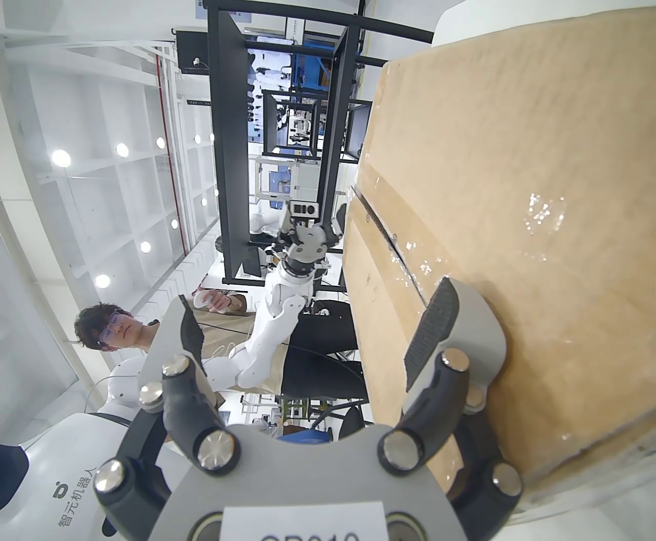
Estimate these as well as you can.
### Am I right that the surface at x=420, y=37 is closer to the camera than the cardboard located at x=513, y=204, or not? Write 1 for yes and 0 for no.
0

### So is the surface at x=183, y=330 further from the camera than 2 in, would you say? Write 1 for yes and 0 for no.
1

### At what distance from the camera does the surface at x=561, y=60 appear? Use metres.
0.061 m

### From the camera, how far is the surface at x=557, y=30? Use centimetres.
6.0 cm

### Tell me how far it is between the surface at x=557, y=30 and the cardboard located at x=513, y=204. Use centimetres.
5.1 cm

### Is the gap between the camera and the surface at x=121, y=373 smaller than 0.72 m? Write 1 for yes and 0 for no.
1

